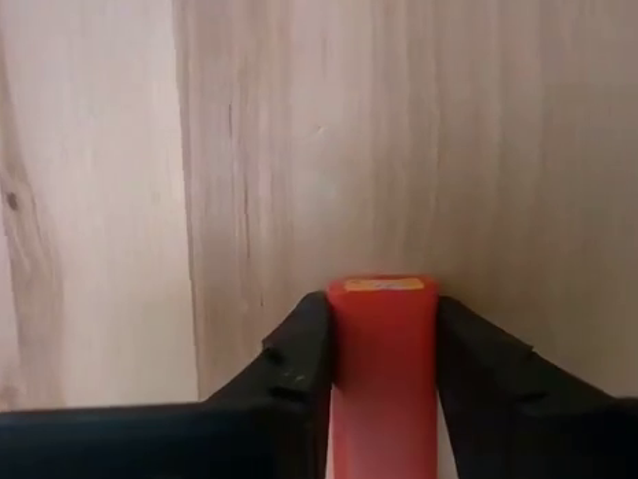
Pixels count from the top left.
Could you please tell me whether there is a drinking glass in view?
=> No, there isn't.
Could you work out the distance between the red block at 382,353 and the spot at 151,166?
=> ~6.9 centimetres
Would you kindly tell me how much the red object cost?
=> I can't tell from the photo.
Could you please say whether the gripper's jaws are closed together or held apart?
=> The jaws are held apart, with the red object between them.
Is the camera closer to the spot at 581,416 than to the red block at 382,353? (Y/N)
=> Y
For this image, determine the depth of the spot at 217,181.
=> ~10.8 centimetres
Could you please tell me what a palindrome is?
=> A palindrome is a word or phrase that reads the same forwards and backwards, such as "level".
